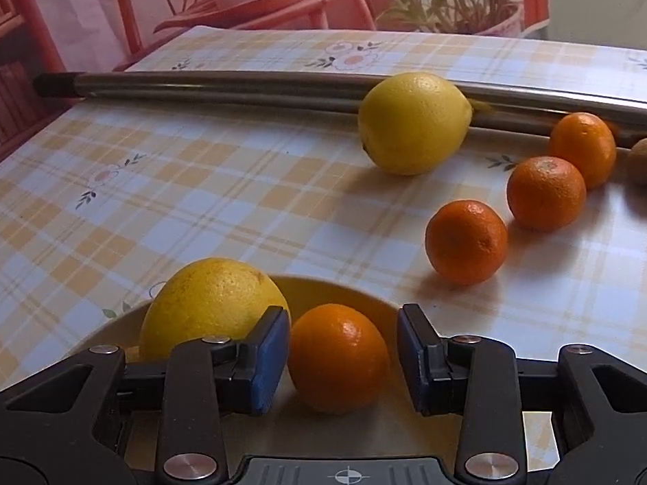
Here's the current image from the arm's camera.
**A robot reported the lemon as the more distant object compared with the big yellow orange located at <210, 303>. Was that report accurate?**
yes

**If a person has spotted the big yellow orange located at <210, 303>, is looking leftward in the picture the right advice for finding the lemon?**
no

**Would it be wrong to say the big yellow orange located at <210, 303> is in the left half of the picture?**
no

**If the photo were read like a map with north at the top, which of the big yellow orange located at <210, 303> or the lemon would be further north?**
the lemon

